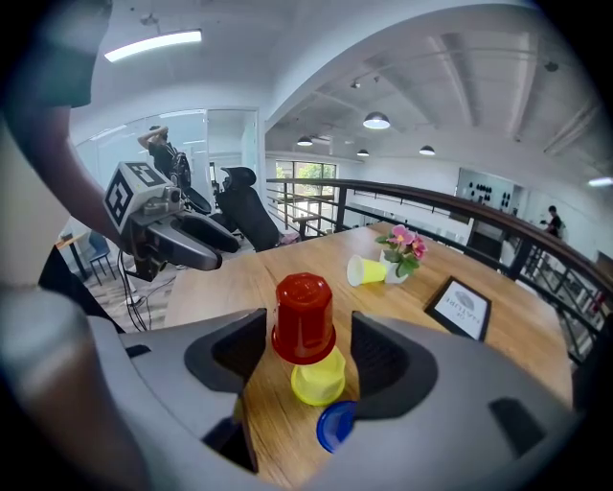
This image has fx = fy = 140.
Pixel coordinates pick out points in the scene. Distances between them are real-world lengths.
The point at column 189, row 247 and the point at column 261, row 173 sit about 2.88 m from each other.
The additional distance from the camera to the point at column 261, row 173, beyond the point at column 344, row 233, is 1.92 m.
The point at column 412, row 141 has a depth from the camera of 3.74 m.
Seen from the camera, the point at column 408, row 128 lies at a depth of 3.46 m.
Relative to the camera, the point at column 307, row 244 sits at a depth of 0.54 m.
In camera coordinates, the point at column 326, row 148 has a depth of 5.00 m.
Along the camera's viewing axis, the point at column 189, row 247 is 0.13 m out.
